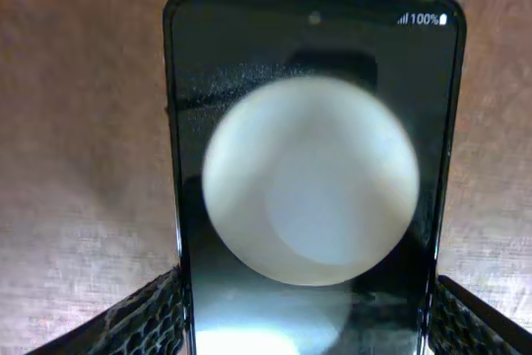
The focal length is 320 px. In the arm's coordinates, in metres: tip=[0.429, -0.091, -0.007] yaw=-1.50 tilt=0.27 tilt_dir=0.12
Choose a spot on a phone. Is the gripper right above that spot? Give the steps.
Phone: at (245, 43)
Where the gripper would land: (309, 291)
Gap right in the image ~ -0.017 m
Gap up in the image ~ 0.068 m
Image right, in the arm's axes = (cos(yaw), sin(yaw)) = (cos(-1.50), sin(-1.50)) = (0.071, -0.997)
Image up, in the arm's axes = (-sin(yaw), cos(yaw)) = (0.997, 0.071)
Move = gap right * image right + gap up * image up = -0.017 * (0.071, -0.997) + 0.068 * (0.997, 0.071) = (0.067, 0.022) m
Target = tip + move = (0.429, -0.091) + (0.067, 0.022) = (0.496, -0.069) m
Distance to move = sqrt(0.067**2 + 0.022**2) = 0.071 m
Lined up (within 0.02 m)? 0.071 >= 0.02, so no
